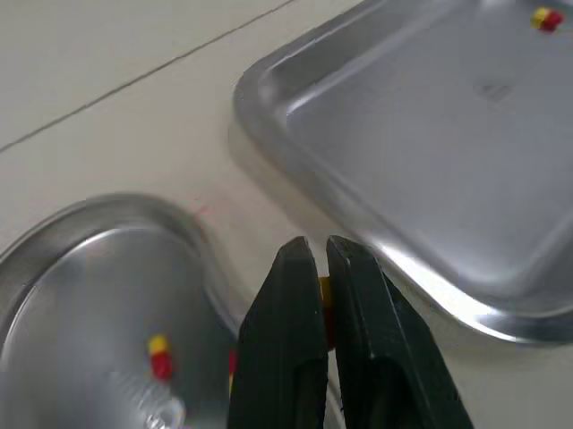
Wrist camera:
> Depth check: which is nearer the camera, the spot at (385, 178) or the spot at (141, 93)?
spot at (385, 178)
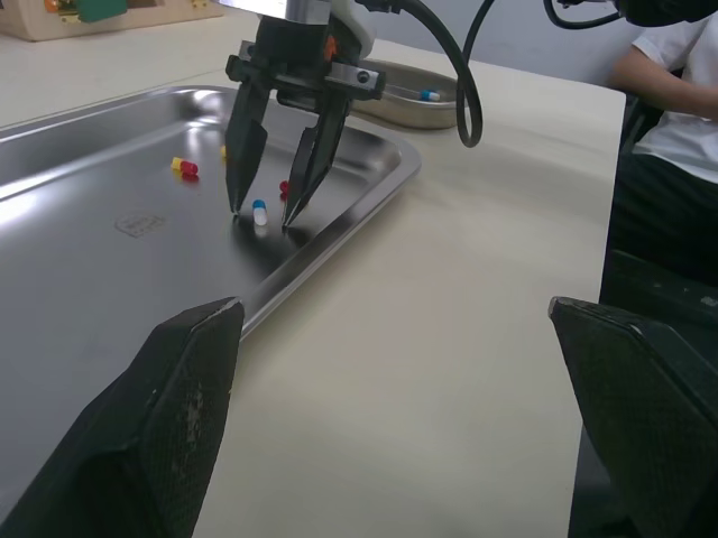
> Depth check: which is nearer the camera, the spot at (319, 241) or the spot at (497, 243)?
spot at (319, 241)
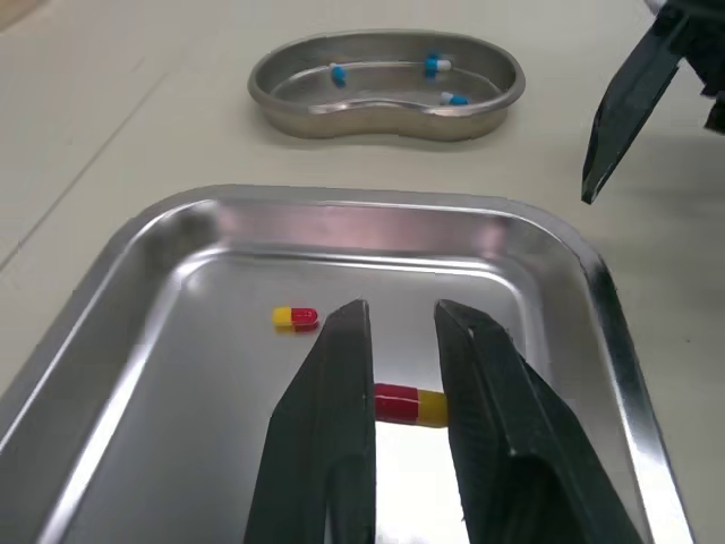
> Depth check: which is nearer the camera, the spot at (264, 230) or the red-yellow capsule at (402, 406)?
red-yellow capsule at (402, 406)
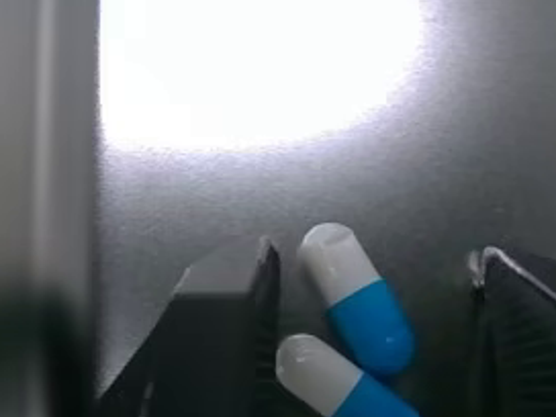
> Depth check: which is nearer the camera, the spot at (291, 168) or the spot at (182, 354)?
spot at (182, 354)
